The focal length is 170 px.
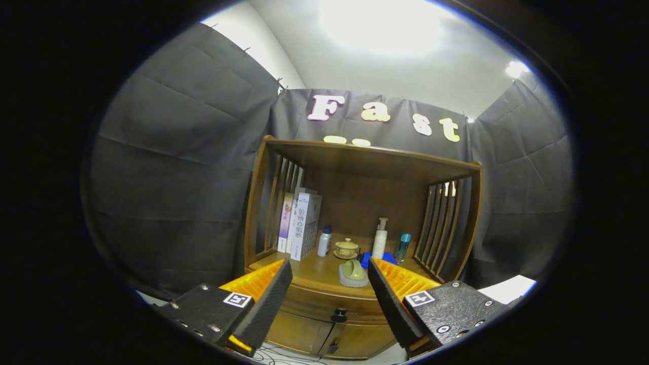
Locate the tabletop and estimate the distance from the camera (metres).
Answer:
(314, 274), 0.401 metres

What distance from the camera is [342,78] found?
2271 millimetres

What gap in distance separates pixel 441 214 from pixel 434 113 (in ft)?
4.242

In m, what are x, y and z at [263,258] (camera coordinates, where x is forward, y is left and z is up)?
(0.431, 0.198, -0.240)

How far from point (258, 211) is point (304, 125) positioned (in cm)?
106.0

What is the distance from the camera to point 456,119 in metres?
1.094

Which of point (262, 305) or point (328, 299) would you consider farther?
point (328, 299)

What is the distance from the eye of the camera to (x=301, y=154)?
44.1 cm

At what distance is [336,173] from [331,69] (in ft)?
8.740

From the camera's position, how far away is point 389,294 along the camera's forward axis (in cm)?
7.8

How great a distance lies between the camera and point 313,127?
4.035 ft

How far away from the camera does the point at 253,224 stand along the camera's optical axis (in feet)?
1.181

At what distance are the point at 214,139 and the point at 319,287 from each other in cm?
97.0

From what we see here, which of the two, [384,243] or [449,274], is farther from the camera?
[384,243]

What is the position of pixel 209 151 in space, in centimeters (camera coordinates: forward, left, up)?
(73.2, 66.8, 24.0)

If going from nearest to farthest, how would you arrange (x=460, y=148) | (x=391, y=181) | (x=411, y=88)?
(x=391, y=181) → (x=460, y=148) → (x=411, y=88)

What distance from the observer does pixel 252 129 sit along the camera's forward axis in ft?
3.331

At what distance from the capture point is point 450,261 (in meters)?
0.343
